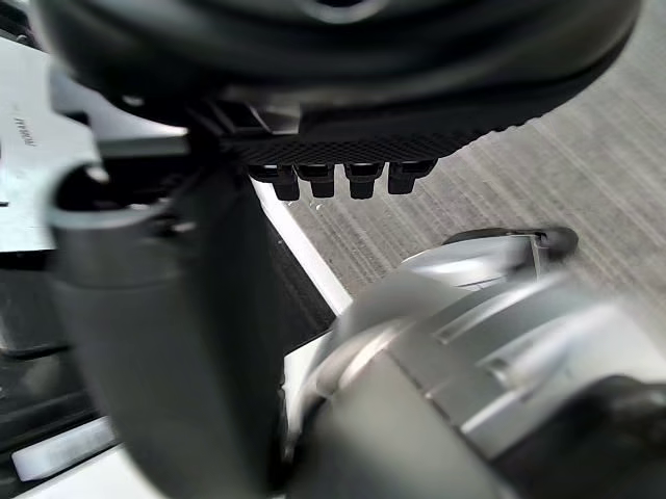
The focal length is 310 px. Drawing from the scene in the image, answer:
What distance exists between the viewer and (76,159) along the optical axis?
0.26 metres

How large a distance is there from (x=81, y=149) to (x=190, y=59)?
31.3cm

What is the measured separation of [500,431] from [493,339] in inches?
2.02

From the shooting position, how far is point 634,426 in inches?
3.19

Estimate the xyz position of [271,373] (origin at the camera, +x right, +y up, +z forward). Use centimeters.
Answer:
(-1.4, -2.4, 6.1)

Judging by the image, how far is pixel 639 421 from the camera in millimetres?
82

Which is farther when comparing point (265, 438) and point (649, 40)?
point (649, 40)

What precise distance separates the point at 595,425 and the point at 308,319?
13.88 inches

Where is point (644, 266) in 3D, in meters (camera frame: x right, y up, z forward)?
(0.454, -0.020, 0.463)

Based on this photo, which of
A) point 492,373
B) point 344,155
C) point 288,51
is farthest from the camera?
point 492,373

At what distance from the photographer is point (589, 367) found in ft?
0.53

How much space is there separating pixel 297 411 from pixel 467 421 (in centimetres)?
5.4

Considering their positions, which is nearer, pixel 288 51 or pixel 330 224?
pixel 288 51

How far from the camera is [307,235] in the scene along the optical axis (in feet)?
2.09

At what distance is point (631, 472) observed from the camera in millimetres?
71

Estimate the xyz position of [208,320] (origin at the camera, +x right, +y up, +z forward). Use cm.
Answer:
(-2.0, -1.0, 4.8)

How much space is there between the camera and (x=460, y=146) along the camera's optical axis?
2.69 inches

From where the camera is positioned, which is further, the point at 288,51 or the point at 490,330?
the point at 490,330

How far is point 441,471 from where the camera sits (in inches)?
3.26

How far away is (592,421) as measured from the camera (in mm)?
85

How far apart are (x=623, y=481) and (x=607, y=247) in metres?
0.54

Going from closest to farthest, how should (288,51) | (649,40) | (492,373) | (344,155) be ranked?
1. (288,51)
2. (344,155)
3. (492,373)
4. (649,40)

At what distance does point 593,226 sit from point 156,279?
24.10 inches
